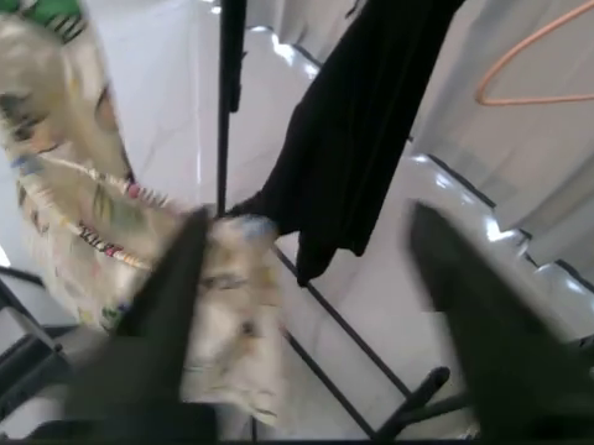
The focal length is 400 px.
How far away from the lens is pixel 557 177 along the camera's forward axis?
113.2 centimetres

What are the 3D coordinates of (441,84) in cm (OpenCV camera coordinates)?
(44.9, -43.0, 126.3)

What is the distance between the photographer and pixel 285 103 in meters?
1.544

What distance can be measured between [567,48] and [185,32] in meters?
1.376

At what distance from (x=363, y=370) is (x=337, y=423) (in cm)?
15.0

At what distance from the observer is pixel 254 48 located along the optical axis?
1.692 metres

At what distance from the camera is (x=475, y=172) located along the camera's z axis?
1.371 meters

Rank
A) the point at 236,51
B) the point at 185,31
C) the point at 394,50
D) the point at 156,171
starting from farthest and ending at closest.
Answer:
the point at 185,31
the point at 156,171
the point at 236,51
the point at 394,50

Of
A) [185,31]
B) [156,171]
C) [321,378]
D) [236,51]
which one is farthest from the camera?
[185,31]

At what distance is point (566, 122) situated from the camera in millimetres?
1052

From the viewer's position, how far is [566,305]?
4.138 ft

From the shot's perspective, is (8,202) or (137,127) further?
(137,127)

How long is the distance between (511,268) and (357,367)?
630 millimetres

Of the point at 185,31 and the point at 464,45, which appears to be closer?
the point at 464,45

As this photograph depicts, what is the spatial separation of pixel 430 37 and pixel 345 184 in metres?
0.225

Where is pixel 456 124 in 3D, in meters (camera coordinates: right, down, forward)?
(0.519, -0.321, 1.327)

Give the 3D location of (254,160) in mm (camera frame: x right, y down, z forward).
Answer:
(-146, -214, 1372)

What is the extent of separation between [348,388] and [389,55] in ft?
2.730

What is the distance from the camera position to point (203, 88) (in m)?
1.515

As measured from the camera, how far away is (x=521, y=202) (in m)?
1.260

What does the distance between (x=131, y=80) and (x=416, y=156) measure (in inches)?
43.21

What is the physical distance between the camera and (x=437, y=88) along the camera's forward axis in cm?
128.5

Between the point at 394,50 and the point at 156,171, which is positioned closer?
the point at 394,50
